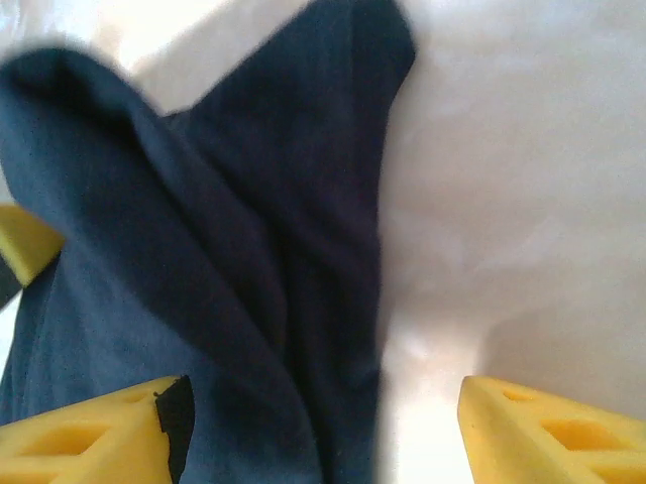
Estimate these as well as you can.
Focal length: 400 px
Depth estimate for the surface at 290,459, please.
roughly 10.4 centimeters
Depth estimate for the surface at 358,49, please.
roughly 10.6 centimeters
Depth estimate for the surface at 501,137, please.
roughly 9.5 centimeters
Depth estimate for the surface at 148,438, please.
roughly 7.3 centimeters
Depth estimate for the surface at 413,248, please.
roughly 10.7 centimeters
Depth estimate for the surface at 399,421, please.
roughly 11.0 centimeters
